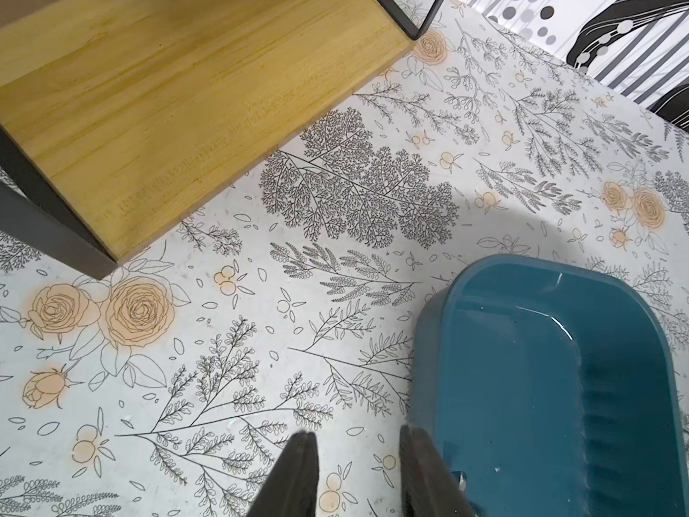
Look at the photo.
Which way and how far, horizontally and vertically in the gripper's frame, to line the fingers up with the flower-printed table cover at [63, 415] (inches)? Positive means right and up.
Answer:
-6.1, -3.1
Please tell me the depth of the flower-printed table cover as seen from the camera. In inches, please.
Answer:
7.6
